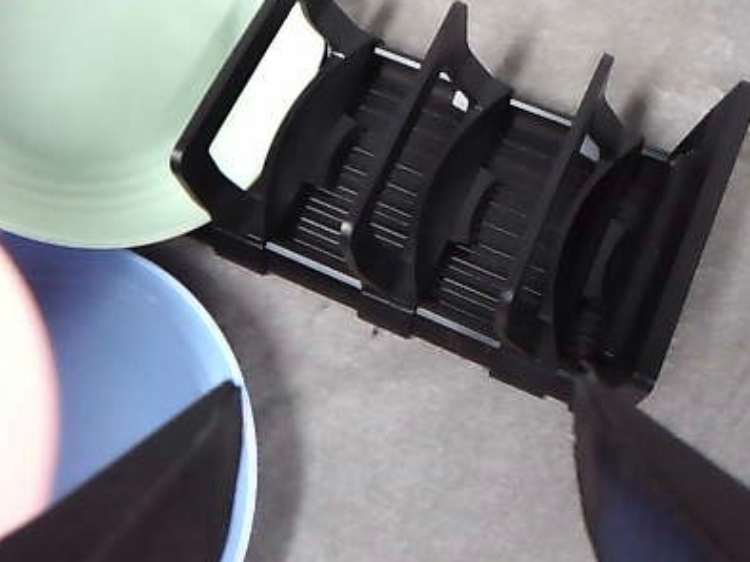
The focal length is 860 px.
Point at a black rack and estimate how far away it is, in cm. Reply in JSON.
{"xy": [505, 231], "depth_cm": 36.2}
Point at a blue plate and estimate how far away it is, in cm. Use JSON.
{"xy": [141, 351], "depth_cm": 34.6}
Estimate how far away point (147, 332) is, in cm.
34.4
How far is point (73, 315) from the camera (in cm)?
35.2
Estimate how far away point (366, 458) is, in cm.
33.6
